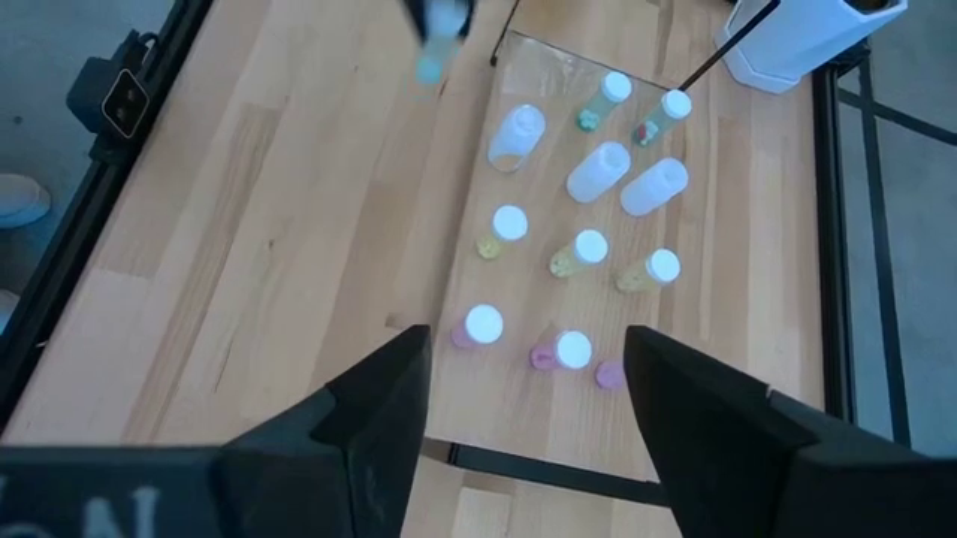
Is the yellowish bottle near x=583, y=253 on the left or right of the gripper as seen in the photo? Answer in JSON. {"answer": "right"}
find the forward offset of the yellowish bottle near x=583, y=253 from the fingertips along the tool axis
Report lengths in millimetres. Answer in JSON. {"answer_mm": 257}
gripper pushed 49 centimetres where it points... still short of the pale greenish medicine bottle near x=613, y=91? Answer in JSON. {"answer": false}
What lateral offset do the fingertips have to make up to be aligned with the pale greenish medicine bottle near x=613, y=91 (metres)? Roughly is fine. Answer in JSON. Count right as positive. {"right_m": 0.11}
